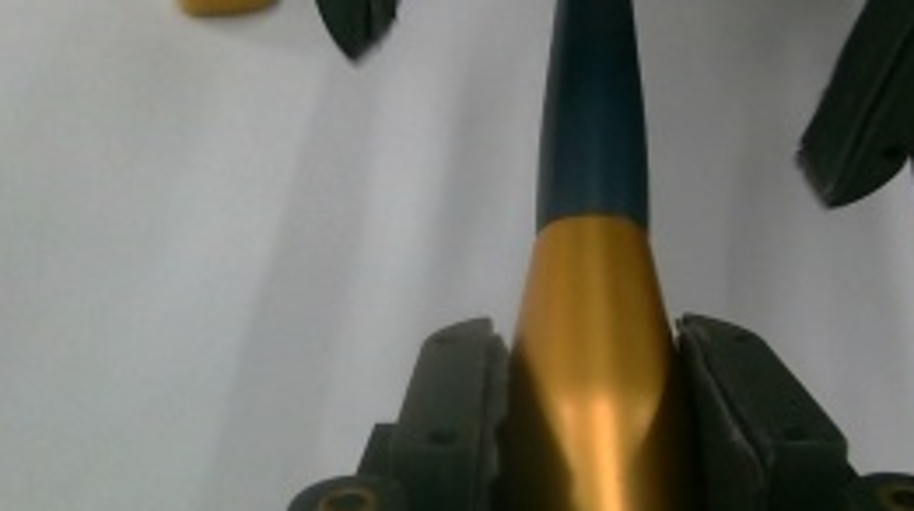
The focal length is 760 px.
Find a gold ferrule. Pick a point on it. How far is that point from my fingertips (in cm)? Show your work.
Where the fingertips would meet: pixel (580, 382), depth ~ 11.4 cm
Gold ferrule: pixel (593, 442), depth ~ 7.9 cm
Ahead = object depth - fingertip depth = 7.9 - 11.4 = -3.5 cm
Right of the fingertips ~ -0.2 cm
Down from the fingertips ~ 0.4 cm
Straight-line distance = sqrt(ahead**2 + right**2 + down**2) = sqrt((-3.5)**2 + (-0.2)**2 + 0.4**2) = 3.5 cm
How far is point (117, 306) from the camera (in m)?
0.175
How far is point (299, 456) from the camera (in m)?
0.168
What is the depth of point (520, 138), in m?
0.223
